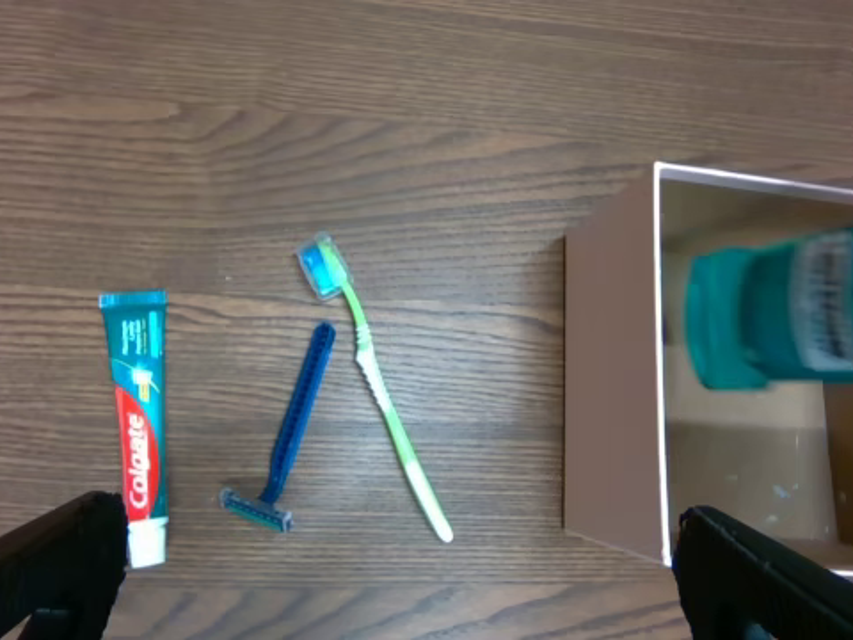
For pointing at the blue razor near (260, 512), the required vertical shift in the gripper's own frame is down.
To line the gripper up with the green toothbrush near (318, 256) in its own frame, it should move 4.6 cm left and 4.2 cm down.
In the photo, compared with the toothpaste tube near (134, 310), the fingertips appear lower.
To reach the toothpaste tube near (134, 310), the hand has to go left.
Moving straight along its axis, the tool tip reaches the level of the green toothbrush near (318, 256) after 24.8 cm.
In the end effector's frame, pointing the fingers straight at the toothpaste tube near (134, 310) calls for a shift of 14.6 cm left and 6.2 cm down.
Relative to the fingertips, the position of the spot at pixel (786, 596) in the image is lower.
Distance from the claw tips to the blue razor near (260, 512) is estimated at 23.6 cm.
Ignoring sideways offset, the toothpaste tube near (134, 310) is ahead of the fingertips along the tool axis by 21.8 cm.
